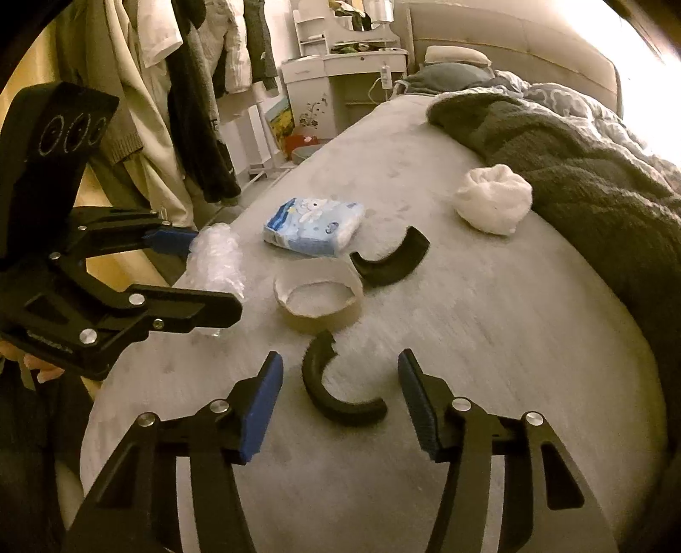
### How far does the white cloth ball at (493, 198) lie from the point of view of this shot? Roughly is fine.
17 centimeters

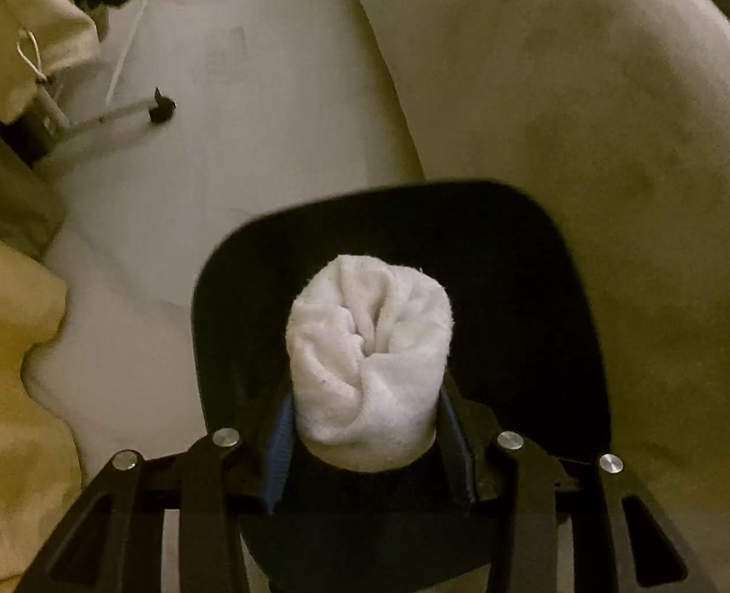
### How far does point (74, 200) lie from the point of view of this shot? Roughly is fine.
44 centimeters

